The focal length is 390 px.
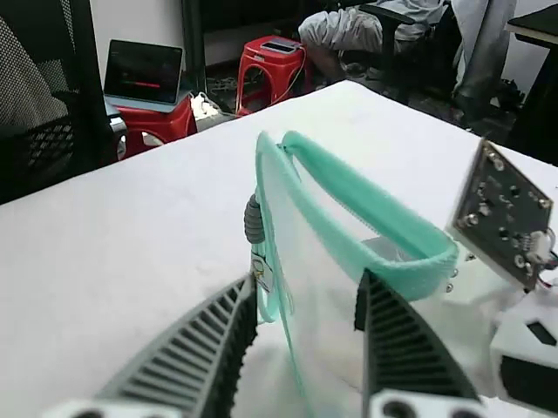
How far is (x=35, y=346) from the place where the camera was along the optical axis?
0.329 m

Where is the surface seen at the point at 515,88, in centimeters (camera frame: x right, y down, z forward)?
(143.3, -74.0, 239.6)

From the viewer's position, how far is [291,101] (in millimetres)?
737

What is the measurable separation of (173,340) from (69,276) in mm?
344

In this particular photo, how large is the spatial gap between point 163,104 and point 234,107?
91.4 centimetres

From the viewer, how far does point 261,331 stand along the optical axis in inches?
13.69

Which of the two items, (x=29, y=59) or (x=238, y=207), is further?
(x=29, y=59)

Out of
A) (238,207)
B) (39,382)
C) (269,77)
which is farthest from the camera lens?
(269,77)

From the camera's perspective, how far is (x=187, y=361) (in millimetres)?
91

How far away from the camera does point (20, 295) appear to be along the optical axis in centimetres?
36.8

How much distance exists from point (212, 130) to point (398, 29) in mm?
1382

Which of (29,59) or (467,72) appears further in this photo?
(467,72)

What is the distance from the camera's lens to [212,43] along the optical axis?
7.948 ft

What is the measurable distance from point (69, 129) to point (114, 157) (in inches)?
4.46

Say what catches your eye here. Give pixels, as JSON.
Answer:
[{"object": "pouch", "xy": [349, 235]}]

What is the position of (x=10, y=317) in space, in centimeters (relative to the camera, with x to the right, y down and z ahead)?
(-23.9, 9.5, 34.9)

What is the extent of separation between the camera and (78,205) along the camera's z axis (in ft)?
1.552

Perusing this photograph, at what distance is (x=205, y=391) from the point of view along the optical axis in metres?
0.085
